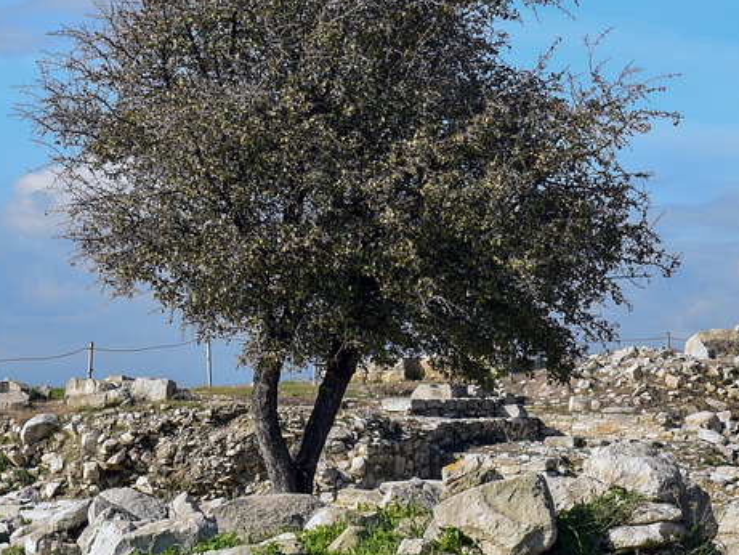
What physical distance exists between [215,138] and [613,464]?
5.78m

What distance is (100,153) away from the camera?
17.2 meters

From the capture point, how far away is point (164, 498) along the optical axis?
72.2 feet

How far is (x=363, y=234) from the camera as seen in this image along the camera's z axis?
1585 cm

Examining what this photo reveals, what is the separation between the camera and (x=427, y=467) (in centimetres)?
2356

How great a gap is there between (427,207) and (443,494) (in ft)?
12.8

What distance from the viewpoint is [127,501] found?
14289 mm

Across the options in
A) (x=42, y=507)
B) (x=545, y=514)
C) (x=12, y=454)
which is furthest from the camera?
(x=12, y=454)

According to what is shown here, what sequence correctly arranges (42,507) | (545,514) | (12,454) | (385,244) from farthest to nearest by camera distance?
(12,454) > (42,507) > (385,244) > (545,514)

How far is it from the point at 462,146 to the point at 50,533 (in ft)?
19.7

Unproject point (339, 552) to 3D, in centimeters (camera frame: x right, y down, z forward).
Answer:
(-23, 206, 1099)

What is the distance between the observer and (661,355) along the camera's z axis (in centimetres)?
2974

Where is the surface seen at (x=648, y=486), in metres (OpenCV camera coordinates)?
(2.28, 1.71, 12.14)

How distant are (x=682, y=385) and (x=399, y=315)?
1276cm

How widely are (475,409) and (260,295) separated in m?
10.9

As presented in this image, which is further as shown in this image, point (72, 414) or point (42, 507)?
point (72, 414)

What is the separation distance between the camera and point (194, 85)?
1659 centimetres

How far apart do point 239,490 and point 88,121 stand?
7033 mm

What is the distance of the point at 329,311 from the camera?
52.3ft

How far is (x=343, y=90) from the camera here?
1583cm

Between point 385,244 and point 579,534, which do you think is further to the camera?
point 385,244

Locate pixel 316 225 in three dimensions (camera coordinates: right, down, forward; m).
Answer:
(-0.57, -0.56, 15.66)

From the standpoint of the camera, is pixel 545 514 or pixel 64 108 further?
pixel 64 108
